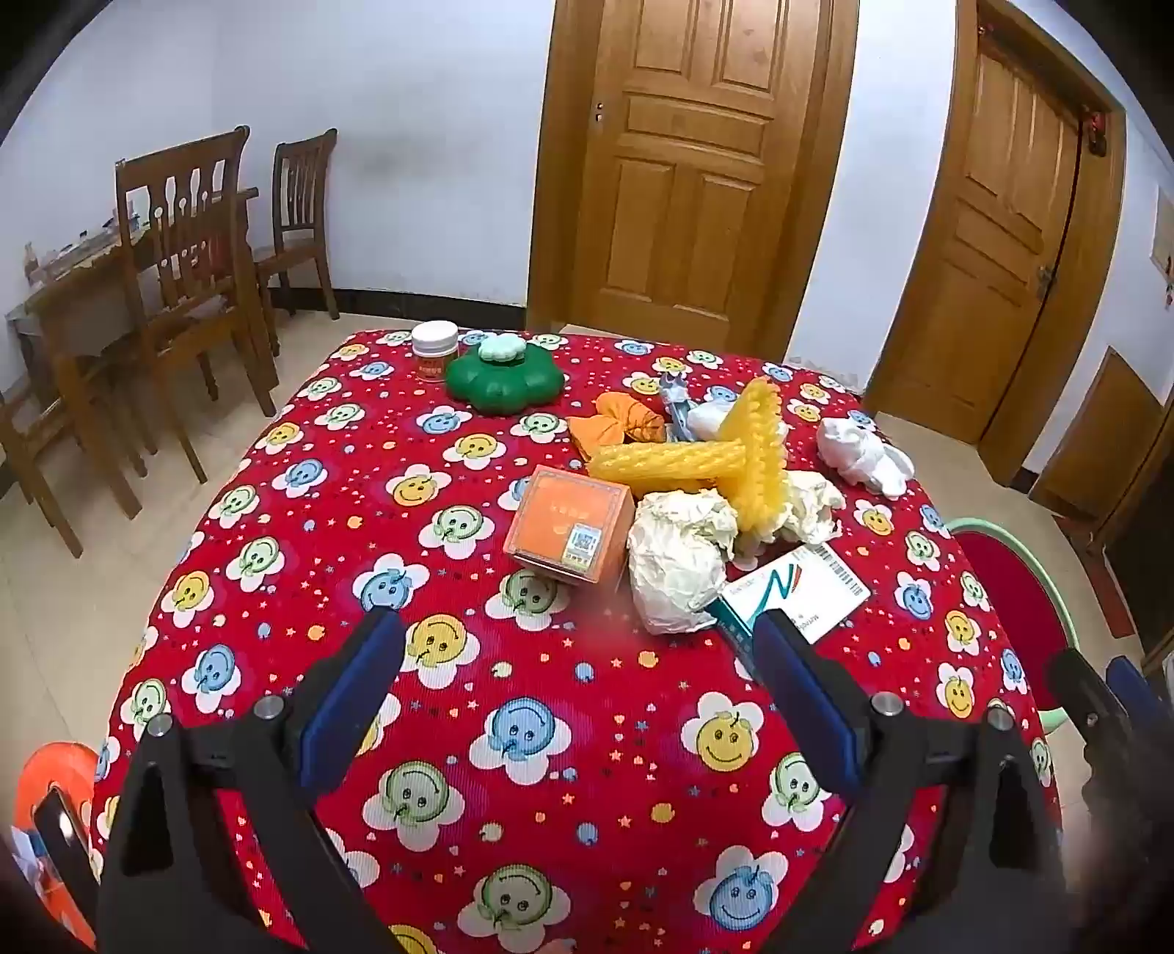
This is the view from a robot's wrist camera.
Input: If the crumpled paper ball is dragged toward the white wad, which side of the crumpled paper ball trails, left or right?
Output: left
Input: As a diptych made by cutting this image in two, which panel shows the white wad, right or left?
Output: right
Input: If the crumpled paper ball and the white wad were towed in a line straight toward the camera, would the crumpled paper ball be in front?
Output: yes
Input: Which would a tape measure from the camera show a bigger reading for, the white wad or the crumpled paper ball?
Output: the white wad
